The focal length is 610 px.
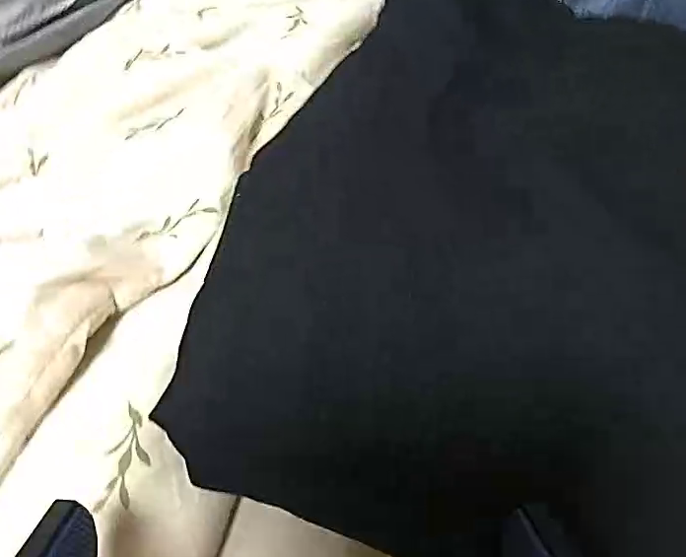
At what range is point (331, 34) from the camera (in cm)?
26.8

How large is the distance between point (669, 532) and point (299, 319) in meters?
0.105

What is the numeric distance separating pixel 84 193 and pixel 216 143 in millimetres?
47

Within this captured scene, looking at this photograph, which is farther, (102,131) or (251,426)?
(102,131)

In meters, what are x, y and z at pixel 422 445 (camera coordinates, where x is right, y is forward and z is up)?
(0.018, 0.133, -0.037)

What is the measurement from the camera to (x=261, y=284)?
14.9cm

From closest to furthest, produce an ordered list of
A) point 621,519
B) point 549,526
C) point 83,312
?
point 549,526 → point 621,519 → point 83,312

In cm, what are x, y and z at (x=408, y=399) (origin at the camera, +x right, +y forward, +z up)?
(1.5, 13.6, -2.7)

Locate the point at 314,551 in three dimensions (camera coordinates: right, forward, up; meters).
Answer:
(-0.006, 0.128, -0.061)

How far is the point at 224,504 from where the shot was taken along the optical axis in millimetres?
131

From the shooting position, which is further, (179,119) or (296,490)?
(179,119)

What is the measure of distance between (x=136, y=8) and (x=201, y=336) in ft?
0.715

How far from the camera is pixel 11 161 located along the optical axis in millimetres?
199

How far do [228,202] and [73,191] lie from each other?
54 millimetres

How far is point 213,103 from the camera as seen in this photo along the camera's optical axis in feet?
0.694

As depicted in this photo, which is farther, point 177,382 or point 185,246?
point 185,246

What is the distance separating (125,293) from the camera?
0.164 metres

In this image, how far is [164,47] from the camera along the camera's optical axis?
0.781 feet

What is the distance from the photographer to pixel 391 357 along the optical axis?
14.0 cm

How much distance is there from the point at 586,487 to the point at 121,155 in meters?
0.174

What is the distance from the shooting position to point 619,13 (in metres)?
0.327

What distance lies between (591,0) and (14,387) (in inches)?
14.21

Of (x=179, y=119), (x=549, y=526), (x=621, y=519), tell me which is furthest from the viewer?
(x=179, y=119)
